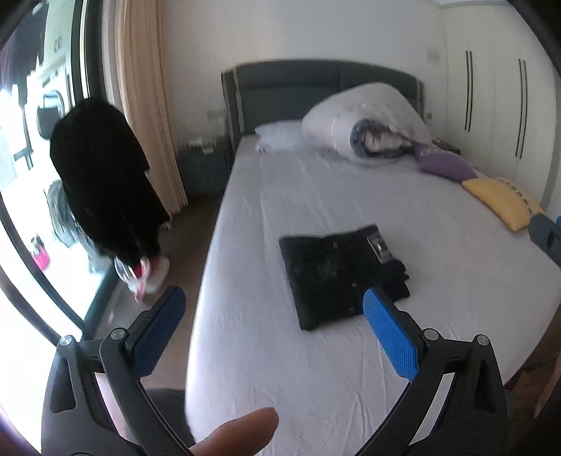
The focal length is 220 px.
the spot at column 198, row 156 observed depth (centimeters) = 187
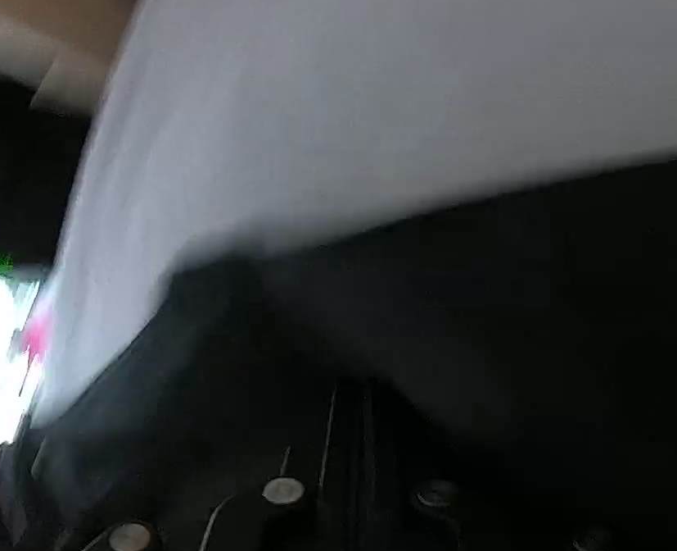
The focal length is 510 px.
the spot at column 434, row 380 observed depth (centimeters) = 13
